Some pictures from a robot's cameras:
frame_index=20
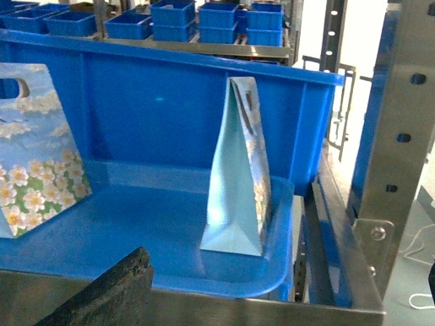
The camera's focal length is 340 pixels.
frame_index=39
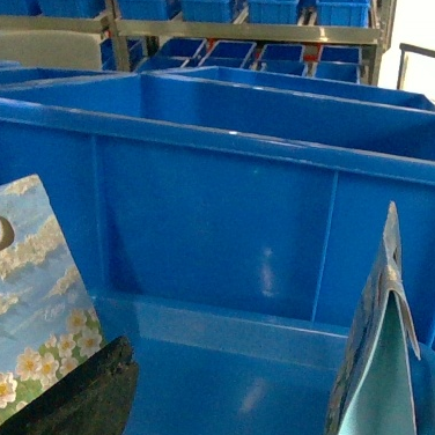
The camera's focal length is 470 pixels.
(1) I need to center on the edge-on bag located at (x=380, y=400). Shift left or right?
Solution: Right for the edge-on bag located at (x=380, y=400).
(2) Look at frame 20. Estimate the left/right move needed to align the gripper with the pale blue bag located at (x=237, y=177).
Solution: My estimate is 33 mm left.
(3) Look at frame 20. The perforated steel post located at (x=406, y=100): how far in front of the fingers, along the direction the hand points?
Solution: Around 195 mm to go.
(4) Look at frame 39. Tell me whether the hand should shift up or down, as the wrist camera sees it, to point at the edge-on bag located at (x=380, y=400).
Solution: It's down.
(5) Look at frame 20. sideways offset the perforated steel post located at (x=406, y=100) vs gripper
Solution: Maybe 103 mm right.
